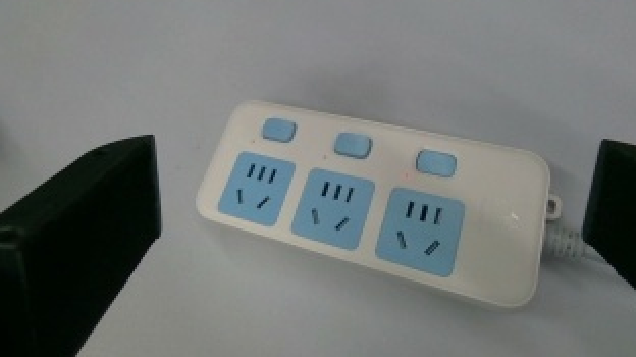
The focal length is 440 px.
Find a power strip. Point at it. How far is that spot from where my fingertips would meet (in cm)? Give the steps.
Where the fingertips would meet: at (360, 142), depth ≈ 11.2 cm
Power strip: at (414, 202), depth ≈ 20.4 cm
Forward = object depth - fingertip depth = 20.4 - 11.2 = 9.2 cm
Right of the fingertips ≈ 3.2 cm
Down from the fingertips ≈ 3.3 cm
Straight-line distance = √(forward² + right² + down²) = √(9.2² + 3.2² + 3.3²) = 10.3 cm
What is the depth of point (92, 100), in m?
0.323
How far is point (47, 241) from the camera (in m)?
0.061
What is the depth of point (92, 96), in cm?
32.5
